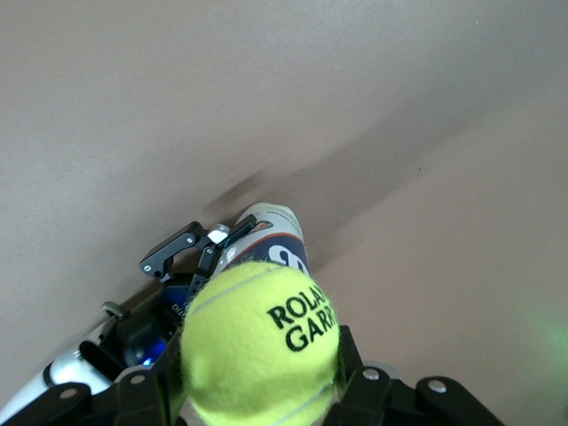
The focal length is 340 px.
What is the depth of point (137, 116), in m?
0.35
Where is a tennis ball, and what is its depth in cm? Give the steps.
Pixel: (261, 333)
Edge pixels: (181, 343), (338, 343)
Apparent size = 338 - 181 = 157 px
True size: about 5.9 cm
Distance = focal length * true size / apparent size = 340 * 5.9 / 157 = 12.8 cm
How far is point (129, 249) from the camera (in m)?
0.40
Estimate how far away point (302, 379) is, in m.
0.12
